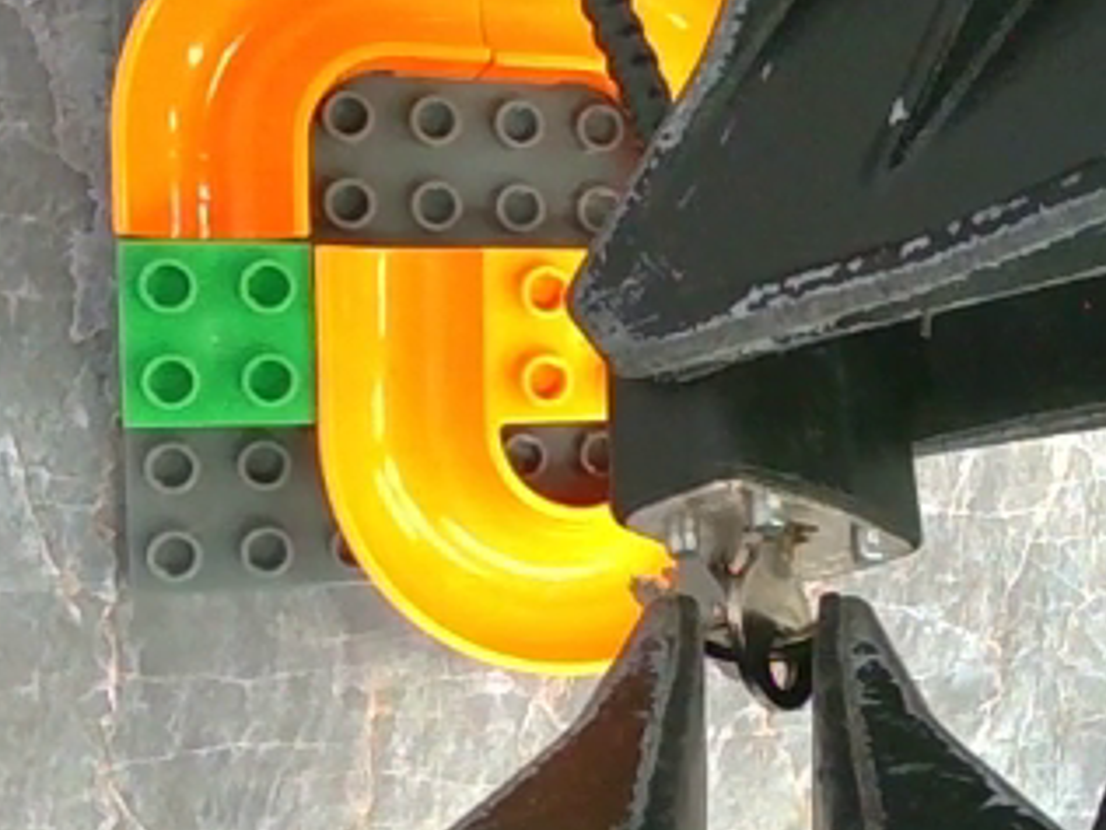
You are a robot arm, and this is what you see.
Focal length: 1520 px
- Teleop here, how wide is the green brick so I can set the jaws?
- 3.0 cm
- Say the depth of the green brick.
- 25.4 cm
